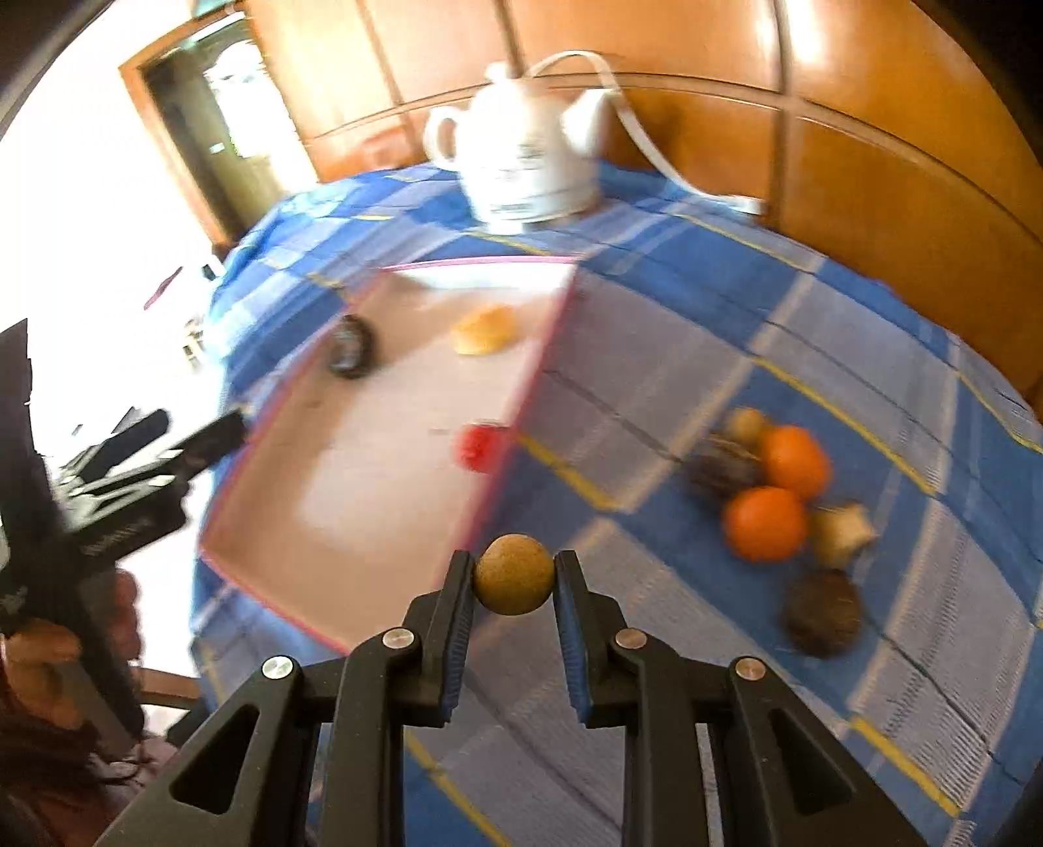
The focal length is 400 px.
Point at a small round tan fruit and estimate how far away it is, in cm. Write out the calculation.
Position in the image: (514, 574)
Edges: (514, 534), (514, 616)
Size in the image = 616 - 534 = 82 px
Real size: about 2.4 cm
Distance from the camera = focal length * real size / size in the image = 400 * 2.4 / 82 = 11.7 cm
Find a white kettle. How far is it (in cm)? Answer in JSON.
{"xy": [522, 163], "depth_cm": 31.7}
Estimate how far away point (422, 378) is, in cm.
28.0
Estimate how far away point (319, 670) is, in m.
0.07
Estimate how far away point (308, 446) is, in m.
0.27
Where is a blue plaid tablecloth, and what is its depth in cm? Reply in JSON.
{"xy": [815, 339], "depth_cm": 23.4}
